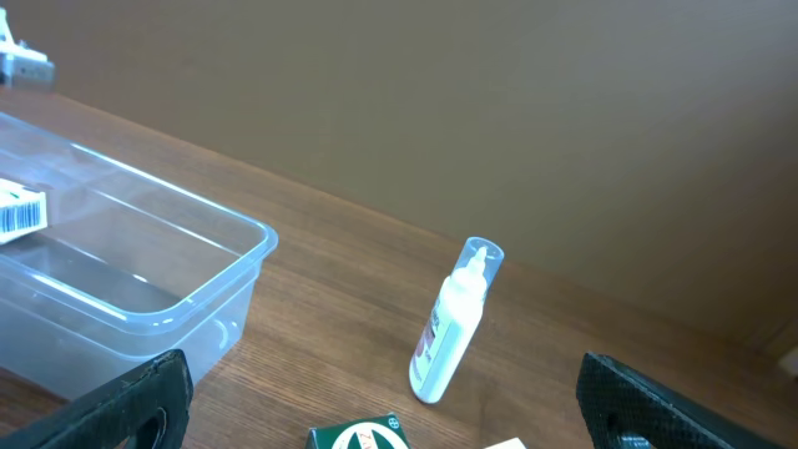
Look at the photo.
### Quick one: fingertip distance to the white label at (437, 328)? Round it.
approx 0.23m

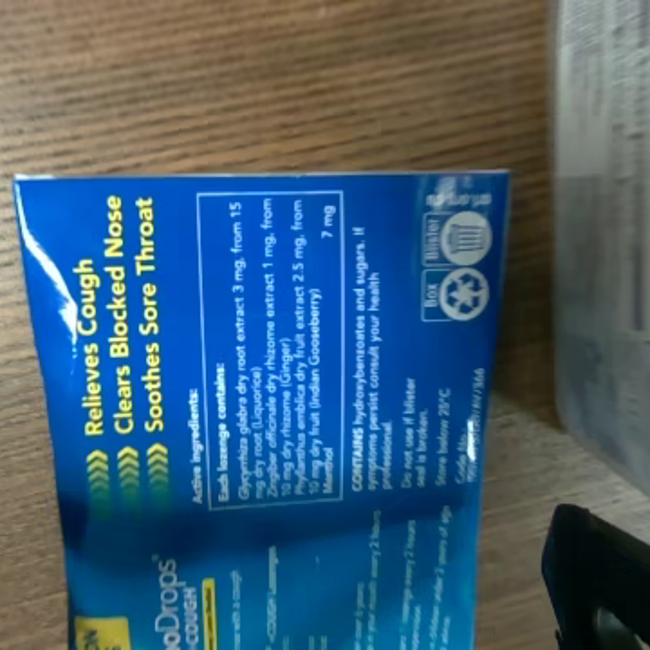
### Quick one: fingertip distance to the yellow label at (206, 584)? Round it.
approx 0.02m

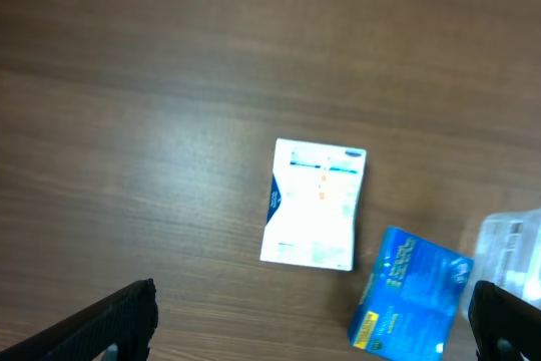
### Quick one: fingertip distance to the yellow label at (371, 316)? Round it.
approx 0.21m

